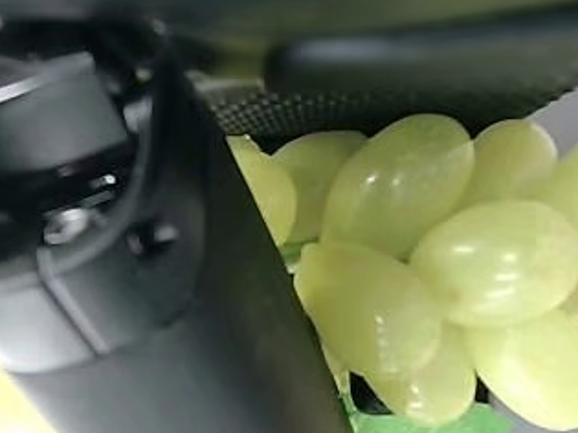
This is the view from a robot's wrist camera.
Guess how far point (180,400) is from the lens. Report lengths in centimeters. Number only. 5.2
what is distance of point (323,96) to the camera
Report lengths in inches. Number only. 3.6
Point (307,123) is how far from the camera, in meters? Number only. 0.103
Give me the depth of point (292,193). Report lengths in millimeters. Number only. 102
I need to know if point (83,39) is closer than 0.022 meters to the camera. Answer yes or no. no
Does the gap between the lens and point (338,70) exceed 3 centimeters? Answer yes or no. yes
